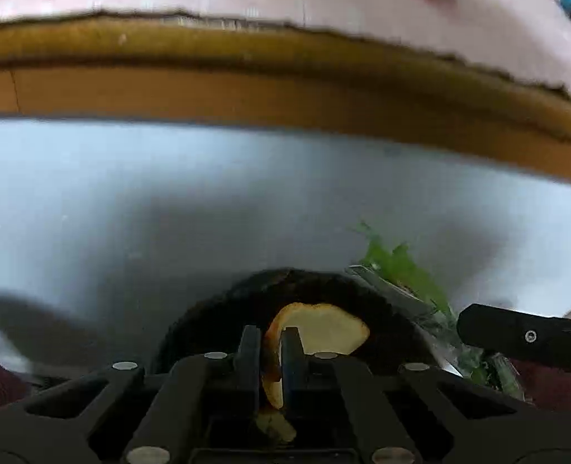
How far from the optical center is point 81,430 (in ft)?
0.200

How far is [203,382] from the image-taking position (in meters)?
0.087

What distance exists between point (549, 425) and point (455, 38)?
0.608 ft

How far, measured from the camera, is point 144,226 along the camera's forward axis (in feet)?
1.013

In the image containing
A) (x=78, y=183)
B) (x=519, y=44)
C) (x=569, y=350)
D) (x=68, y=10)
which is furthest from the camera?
(x=78, y=183)

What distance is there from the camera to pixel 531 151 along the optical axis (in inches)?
9.38

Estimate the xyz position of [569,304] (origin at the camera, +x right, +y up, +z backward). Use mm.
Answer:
(430, -108, -518)

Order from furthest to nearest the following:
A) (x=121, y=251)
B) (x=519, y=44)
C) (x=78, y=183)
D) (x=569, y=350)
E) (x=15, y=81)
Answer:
(x=121, y=251) → (x=78, y=183) → (x=519, y=44) → (x=15, y=81) → (x=569, y=350)

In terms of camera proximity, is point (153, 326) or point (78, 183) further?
point (153, 326)

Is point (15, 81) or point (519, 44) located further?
point (519, 44)

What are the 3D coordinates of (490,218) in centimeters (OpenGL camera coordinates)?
(18.0, 1.2, -33.6)

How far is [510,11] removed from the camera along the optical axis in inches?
10.85

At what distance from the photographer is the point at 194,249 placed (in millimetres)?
337

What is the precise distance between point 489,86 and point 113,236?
284 mm

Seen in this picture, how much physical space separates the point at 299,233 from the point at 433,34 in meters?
0.192

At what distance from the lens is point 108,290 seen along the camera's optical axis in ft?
1.237

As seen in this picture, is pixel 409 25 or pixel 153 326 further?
pixel 153 326

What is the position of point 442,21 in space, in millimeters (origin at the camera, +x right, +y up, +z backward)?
(86, 114, -195)

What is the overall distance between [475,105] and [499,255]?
241 mm

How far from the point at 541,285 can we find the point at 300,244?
0.335 meters

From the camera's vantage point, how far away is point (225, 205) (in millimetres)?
298

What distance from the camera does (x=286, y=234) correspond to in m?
0.332

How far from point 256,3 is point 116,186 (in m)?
0.169
